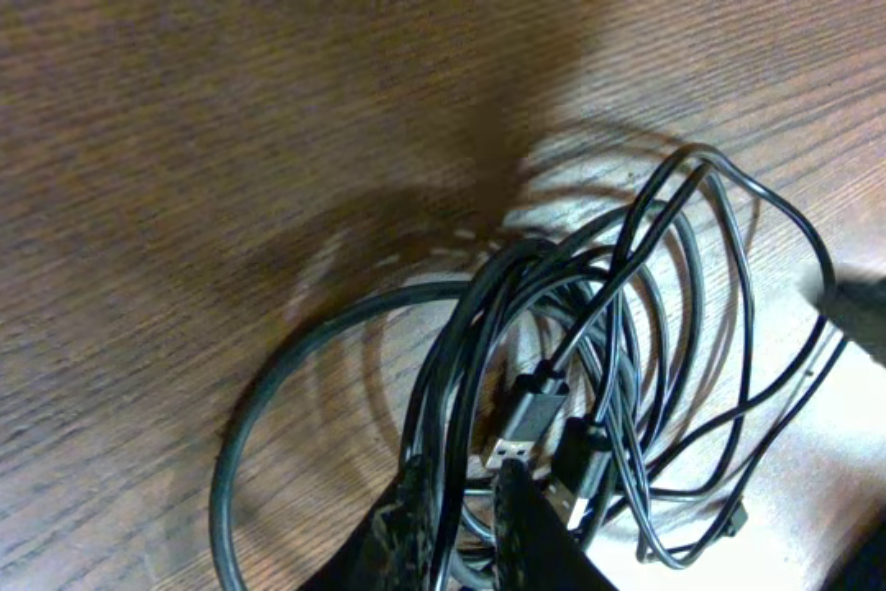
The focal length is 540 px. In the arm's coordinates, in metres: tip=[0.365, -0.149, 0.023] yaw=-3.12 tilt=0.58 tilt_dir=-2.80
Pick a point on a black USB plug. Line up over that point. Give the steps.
Black USB plug: at (538, 393)
Where the gripper would land: (408, 420)
Offset right in the picture ≈ 0.036 m
Offset up in the picture ≈ -0.002 m
Picture right, in the arm's axes = (cos(yaw), sin(yaw)) = (cos(-3.12), sin(-3.12)) = (-1.000, -0.022)
Picture up, in the arm's axes = (-sin(yaw), cos(yaw)) = (0.022, -1.000)
Move = offset right × picture right + offset up × picture up = 0.036 × (-1.000, -0.022) + (-0.002) × (0.022, -1.000) = (-0.036, 0.001) m
New position = tip + move = (0.365, -0.149) + (-0.036, 0.001) = (0.329, -0.148) m
Length of the move = √((-0.036)² + 0.001²) = 0.036 m
Lined up before moving (within 0.02 m)? 0.036 ≥ 0.02, so no
